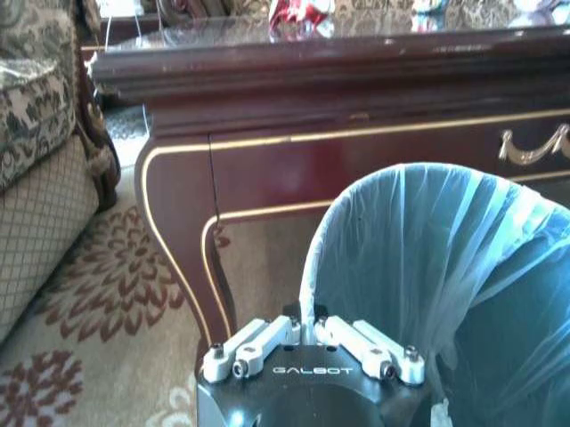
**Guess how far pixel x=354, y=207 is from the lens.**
Roughly 0.220 metres.

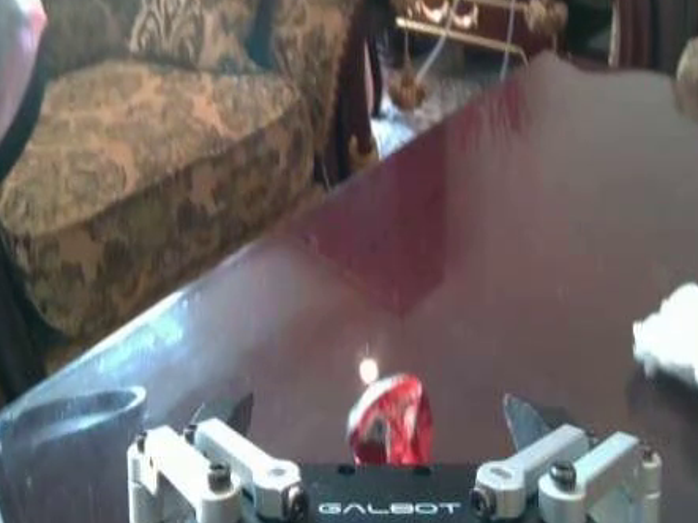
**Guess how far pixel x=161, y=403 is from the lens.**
Roughly 0.391 metres.

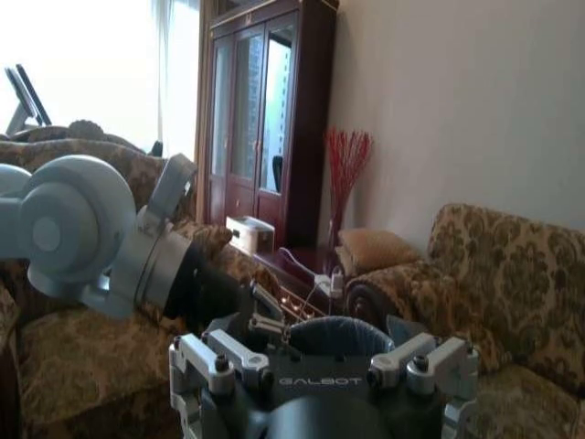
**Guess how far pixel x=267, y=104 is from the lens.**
Roughly 2.737 metres.

